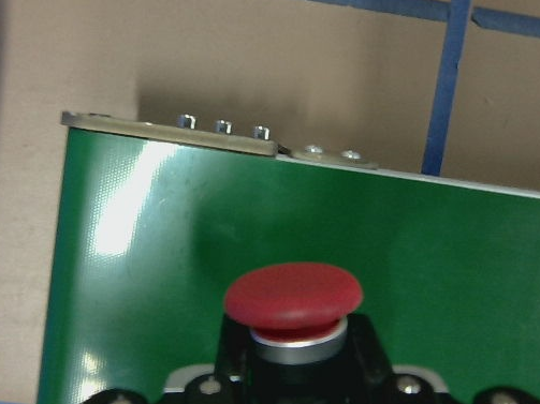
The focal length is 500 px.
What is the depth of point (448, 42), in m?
0.263
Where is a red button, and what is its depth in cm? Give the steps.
Position in the image: (291, 294)
Endpoints: (224, 300), (362, 300)
Apparent size = 362 - 224 = 138 px
Real size ~ 4.0 cm
Distance = focal length * real size / apparent size = 500 * 4.0 / 138 = 14.5 cm
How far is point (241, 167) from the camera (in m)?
0.198
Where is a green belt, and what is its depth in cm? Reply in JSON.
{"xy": [123, 206], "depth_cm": 19.8}
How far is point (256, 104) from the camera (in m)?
0.262
